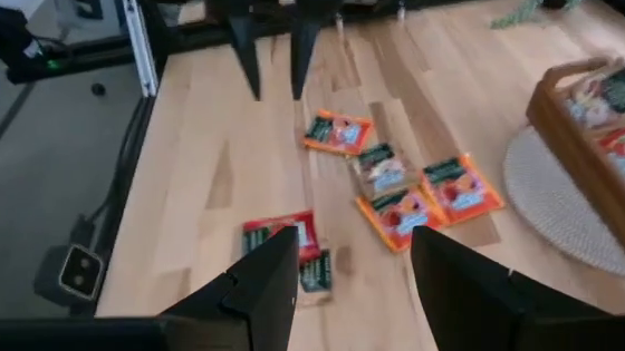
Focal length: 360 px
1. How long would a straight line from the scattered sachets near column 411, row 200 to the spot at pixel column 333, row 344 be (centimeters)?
16.4 centimeters
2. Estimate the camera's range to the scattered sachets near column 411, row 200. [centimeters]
37.7 centimeters
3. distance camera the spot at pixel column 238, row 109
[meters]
0.524 meters
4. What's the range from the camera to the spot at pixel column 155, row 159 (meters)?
0.484 meters
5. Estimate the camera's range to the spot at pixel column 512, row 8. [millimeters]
580 millimeters
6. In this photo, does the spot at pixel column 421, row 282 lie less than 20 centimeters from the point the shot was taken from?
yes
